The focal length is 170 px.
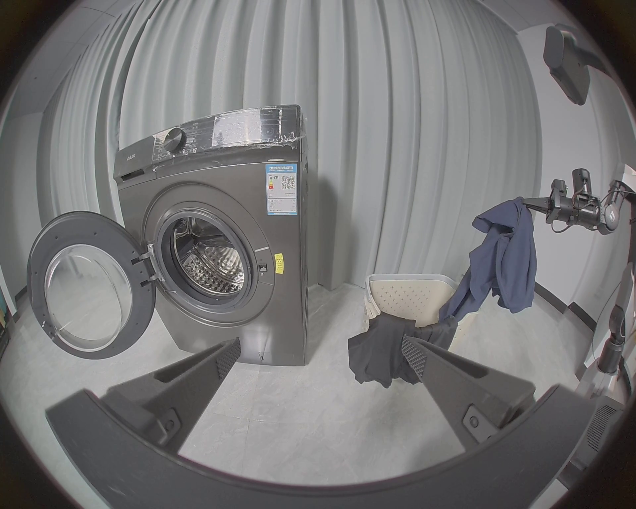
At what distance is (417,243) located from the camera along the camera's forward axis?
1039 mm

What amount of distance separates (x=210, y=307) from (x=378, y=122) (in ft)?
3.64

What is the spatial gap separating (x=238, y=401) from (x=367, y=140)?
131.1 centimetres

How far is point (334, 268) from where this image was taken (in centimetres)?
104.8

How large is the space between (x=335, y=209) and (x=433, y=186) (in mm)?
622

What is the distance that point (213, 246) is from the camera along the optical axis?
722 mm

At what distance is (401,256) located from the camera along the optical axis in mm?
1085

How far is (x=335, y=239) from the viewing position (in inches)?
38.04

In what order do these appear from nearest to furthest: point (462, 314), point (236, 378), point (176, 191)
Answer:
point (176, 191), point (462, 314), point (236, 378)

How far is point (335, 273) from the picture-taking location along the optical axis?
3.533 ft

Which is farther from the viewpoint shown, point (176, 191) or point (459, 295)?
point (459, 295)

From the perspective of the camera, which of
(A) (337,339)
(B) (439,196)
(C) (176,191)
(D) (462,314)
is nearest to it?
(C) (176,191)

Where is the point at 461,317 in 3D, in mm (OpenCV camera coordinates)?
(442, 199, 414)

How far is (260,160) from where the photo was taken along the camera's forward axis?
32.2 centimetres

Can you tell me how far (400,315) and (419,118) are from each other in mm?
1061

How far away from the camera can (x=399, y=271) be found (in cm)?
117.2

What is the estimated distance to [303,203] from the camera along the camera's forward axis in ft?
1.29

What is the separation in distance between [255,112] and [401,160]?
0.84m

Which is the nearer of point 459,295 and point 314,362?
point 459,295

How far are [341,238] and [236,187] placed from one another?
2.393 feet

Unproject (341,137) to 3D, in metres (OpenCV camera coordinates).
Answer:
(0.116, -0.573, 0.743)

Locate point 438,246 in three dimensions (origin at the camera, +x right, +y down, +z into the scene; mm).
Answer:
(851, -48, 1063)

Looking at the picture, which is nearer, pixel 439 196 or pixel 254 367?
pixel 254 367
